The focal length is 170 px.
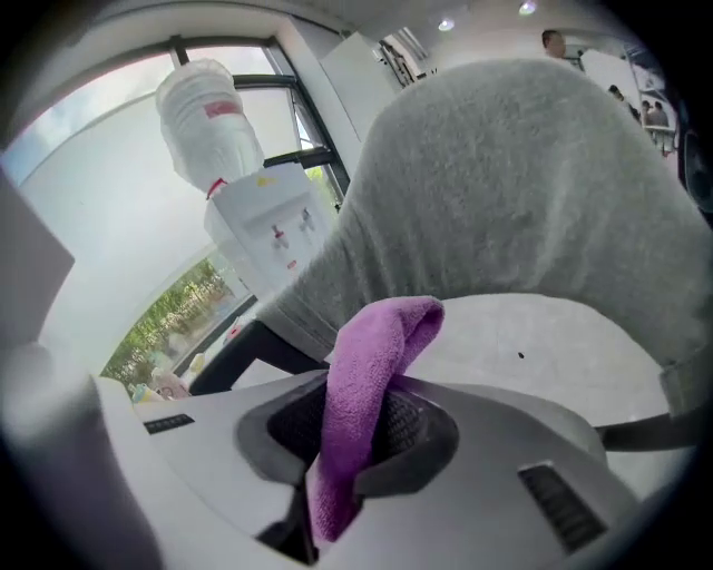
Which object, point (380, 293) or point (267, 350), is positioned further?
point (380, 293)

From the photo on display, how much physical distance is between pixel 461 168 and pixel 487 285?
142 mm

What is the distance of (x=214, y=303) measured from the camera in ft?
3.10

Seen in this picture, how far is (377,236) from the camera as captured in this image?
0.20 m

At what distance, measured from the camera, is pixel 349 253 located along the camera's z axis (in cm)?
20.3

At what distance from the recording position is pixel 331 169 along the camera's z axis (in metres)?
1.36

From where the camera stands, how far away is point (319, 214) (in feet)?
1.69

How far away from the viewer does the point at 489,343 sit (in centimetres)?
59.3

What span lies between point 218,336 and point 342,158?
165.1cm

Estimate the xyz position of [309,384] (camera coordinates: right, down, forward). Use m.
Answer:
(-0.024, 0.052, 0.082)

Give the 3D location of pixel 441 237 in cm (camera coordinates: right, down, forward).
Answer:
(10.2, -6.0, 17.9)

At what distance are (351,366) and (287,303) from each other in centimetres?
13.4

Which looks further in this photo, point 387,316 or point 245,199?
point 245,199

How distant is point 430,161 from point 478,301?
2.921 ft

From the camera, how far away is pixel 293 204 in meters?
0.44

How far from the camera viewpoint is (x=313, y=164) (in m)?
1.18

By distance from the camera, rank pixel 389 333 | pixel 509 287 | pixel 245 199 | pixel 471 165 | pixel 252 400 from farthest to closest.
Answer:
pixel 245 199 > pixel 509 287 > pixel 471 165 > pixel 389 333 > pixel 252 400
